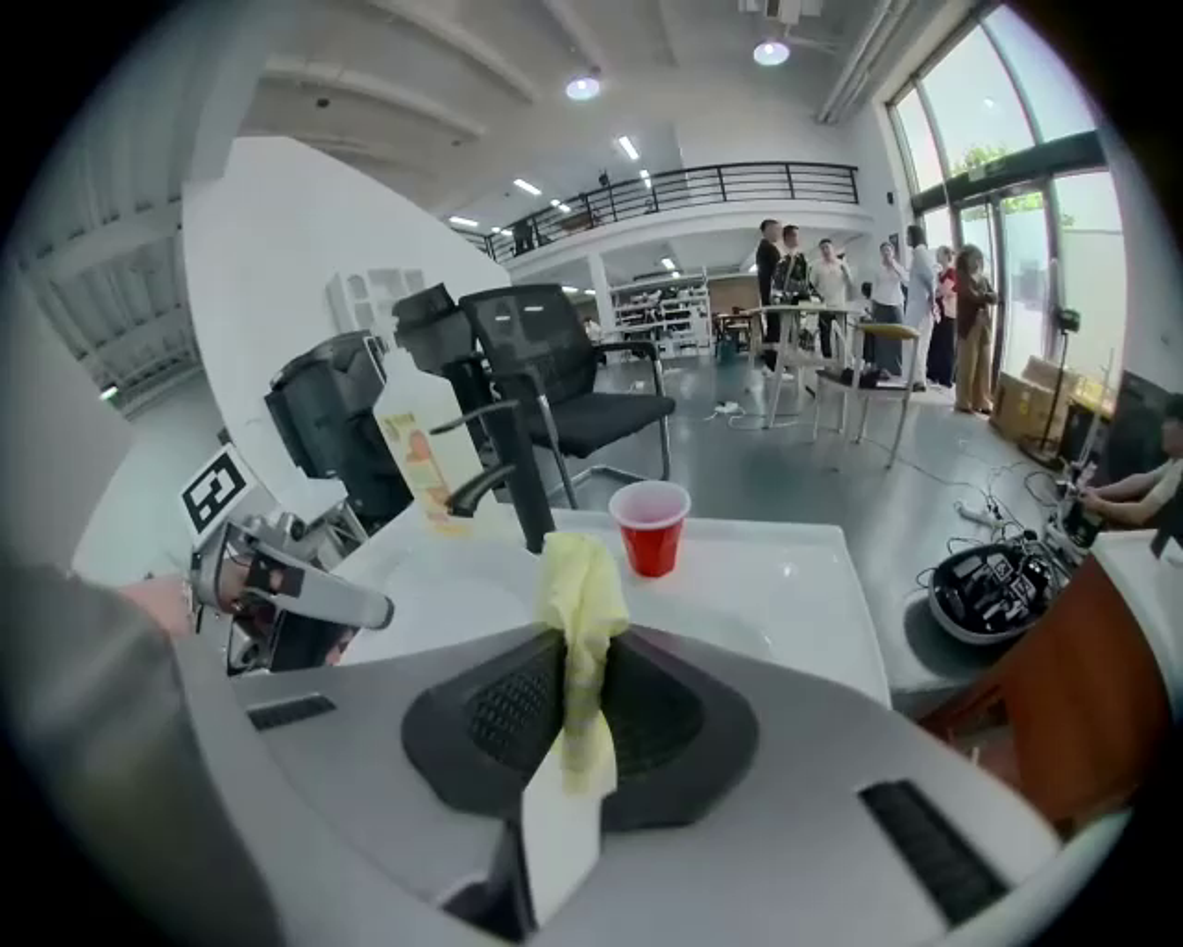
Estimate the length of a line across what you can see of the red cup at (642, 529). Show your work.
True size ≈ 8.8 cm
Endpoints: (633, 567), (655, 481)
Size in pixels = sqrt((655 - 633)^2 + (567 - 481)^2) = 89 px
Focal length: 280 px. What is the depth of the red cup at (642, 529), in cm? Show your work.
Depth = focal length * true size / size in pixels = 280 * 8.8 / 89 = 27.7 cm
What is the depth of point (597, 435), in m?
0.780
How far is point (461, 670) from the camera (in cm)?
6.1
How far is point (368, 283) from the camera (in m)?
1.737
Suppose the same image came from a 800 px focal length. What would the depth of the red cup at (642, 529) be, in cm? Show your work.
Depth = focal length * true size / size in pixels = 800 * 8.8 / 89 = 79.1 cm
